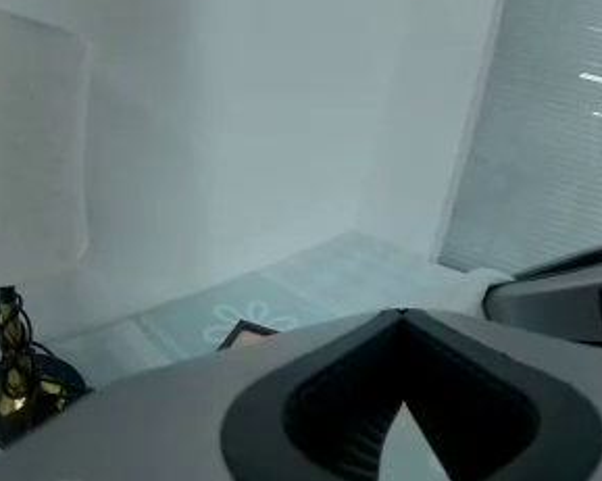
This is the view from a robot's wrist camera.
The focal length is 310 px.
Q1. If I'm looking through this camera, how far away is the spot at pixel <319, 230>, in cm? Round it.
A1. 91 centimeters

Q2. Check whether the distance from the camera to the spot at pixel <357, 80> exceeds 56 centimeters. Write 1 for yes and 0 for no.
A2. 1

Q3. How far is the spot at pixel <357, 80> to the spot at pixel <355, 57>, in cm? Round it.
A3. 7 centimeters

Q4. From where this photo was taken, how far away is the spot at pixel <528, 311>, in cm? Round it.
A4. 13 centimeters

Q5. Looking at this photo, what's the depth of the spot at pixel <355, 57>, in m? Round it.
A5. 0.72 meters

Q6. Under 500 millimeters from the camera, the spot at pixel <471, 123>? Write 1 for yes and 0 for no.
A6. 0

